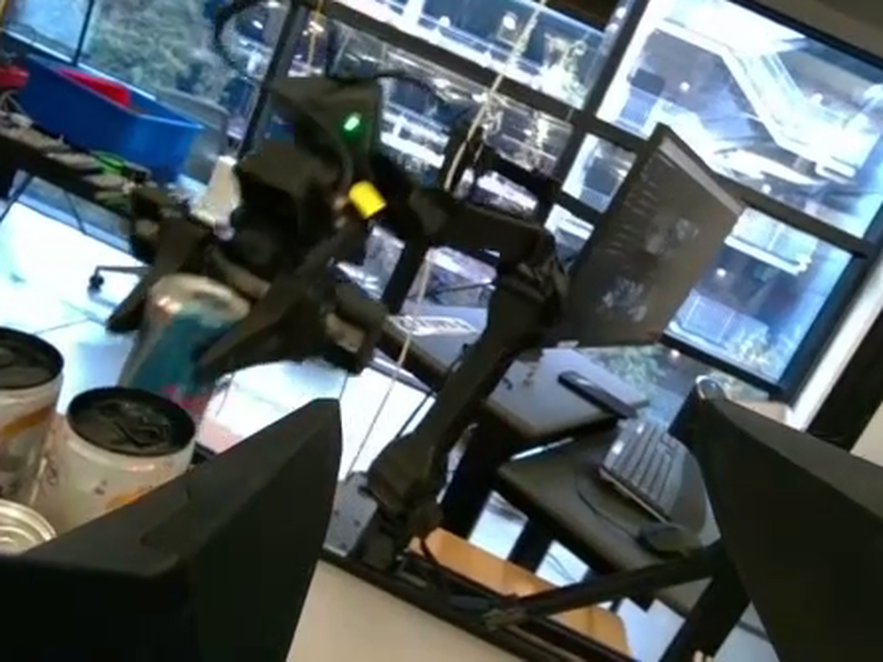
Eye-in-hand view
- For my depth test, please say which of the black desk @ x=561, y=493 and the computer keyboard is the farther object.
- Probably the computer keyboard.
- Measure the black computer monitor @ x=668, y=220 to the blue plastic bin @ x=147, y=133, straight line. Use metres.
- approx 2.006 m
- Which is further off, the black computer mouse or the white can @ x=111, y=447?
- I'd go with the black computer mouse.
